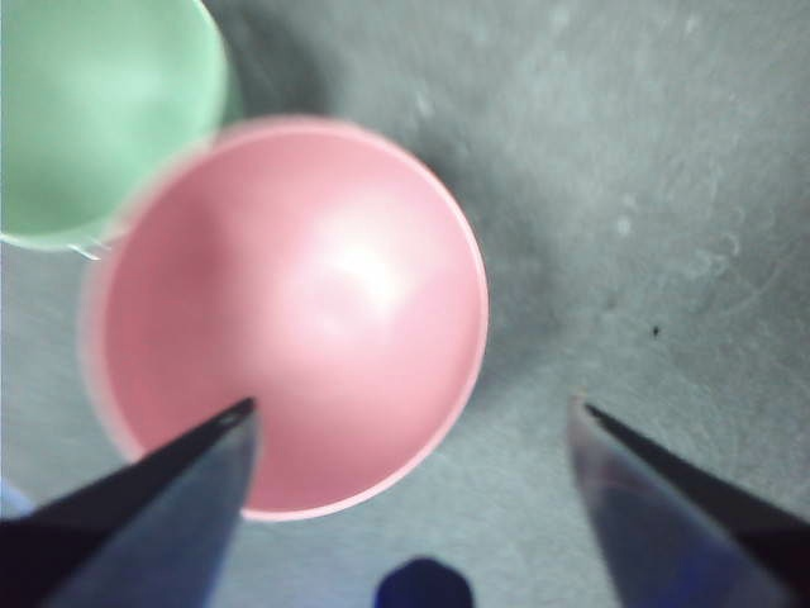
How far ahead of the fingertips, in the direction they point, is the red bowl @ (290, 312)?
5.8 inches

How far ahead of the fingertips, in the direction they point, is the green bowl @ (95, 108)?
8.9 inches

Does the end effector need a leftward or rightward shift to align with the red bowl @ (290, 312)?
left

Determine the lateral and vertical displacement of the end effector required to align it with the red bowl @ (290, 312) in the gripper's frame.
2.4 inches left / 1.4 inches down

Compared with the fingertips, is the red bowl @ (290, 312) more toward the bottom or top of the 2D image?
top

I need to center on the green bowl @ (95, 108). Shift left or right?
left

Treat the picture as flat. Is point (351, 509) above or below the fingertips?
below

